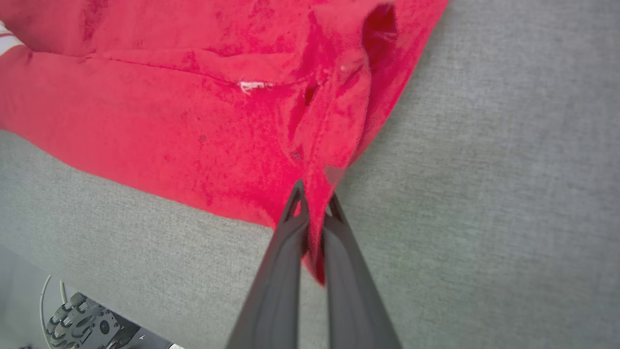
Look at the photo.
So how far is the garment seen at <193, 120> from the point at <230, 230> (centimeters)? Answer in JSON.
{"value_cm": 7.2}
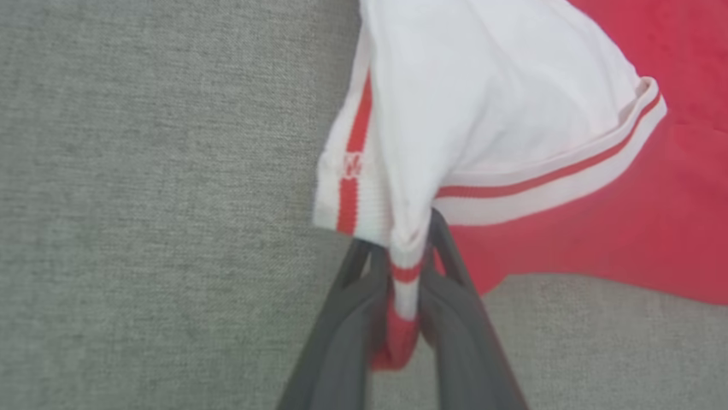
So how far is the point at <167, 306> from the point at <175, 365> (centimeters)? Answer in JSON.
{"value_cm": 1.8}
